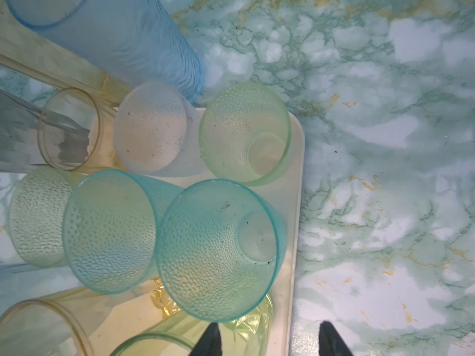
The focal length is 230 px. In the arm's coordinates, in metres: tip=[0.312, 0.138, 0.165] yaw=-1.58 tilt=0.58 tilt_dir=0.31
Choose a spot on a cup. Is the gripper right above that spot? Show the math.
Cup: pixel (220, 245)
Where the gripper would land: (295, 265)
Offset right in the image: about -0.034 m
Offset up in the image: about 0.030 m
Image right, in the arm's axes = (cos(yaw), sin(yaw)) = (cos(-1.58), sin(-1.58)) = (-0.009, -1.000)
Image up, in the arm's axes = (-sin(yaw), cos(yaw)) = (1.000, -0.009)
Move = offset right * image right + offset up * image up = -0.034 * (-0.009, -1.000) + 0.030 * (1.000, -0.009) = (0.030, 0.034) m
Goal = tip + move = (0.312, 0.138) + (0.030, 0.034) = (0.342, 0.172) m
Length of the move = sqrt(0.030^2 + 0.034^2) = 0.045 m
Lined up (within 0.02 m)? 0.045 >= 0.02, so no
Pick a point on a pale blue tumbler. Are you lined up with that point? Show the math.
Pale blue tumbler: pixel (123, 34)
Where the gripper would land: (295, 265)
Offset right in the image: about -0.112 m
Offset up in the image: about 0.169 m
Image right, in the arm's axes = (cos(yaw), sin(yaw)) = (cos(-1.58), sin(-1.58)) = (-0.009, -1.000)
Image up, in the arm's axes = (-sin(yaw), cos(yaw)) = (1.000, -0.009)
Move = offset right * image right + offset up * image up = -0.112 * (-0.009, -1.000) + 0.169 * (1.000, -0.009) = (0.170, 0.110) m
Goal = tip + move = (0.312, 0.138) + (0.170, 0.110) = (0.482, 0.248) m
Length of the move = sqrt(0.170^2 + 0.110^2) = 0.202 m
Lined up (within 0.02 m)? 0.202 >= 0.02, so no
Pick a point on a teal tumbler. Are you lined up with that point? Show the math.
Teal tumbler: pixel (118, 202)
Where the gripper would land: (295, 265)
Offset right in the image: about -0.110 m
Offset up in the image: about 0.056 m
Image right, in the arm's axes = (cos(yaw), sin(yaw)) = (cos(-1.58), sin(-1.58)) = (-0.009, -1.000)
Image up, in the arm's axes = (-sin(yaw), cos(yaw)) = (1.000, -0.009)
Move = offset right * image right + offset up * image up = -0.110 * (-0.009, -1.000) + 0.056 * (1.000, -0.009) = (0.057, 0.109) m
Goal = tip + move = (0.312, 0.138) + (0.057, 0.109) = (0.369, 0.247) m
Length of the move = sqrt(0.057^2 + 0.109^2) = 0.123 m
Lined up (within 0.02 m)? 0.123 >= 0.02, so no
